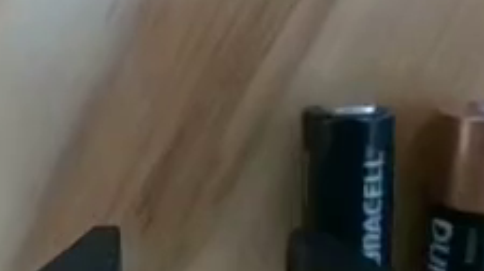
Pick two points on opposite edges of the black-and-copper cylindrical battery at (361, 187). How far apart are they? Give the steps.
Actual size: about 1.3 cm
Edges: (304, 187), (392, 187)
Size in the image = 392 - 304 = 88 px
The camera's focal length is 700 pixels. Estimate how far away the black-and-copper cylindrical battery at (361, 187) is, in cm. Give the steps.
Distance = focal length * actual size / size in the image = 700 * 1.3 / 88 = 10.3 cm
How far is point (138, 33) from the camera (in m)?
0.114
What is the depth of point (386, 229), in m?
0.110
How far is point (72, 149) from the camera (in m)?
0.119
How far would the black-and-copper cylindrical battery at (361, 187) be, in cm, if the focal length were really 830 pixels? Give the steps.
Distance = focal length * actual size / size in the image = 830 * 1.3 / 88 = 12.3 cm
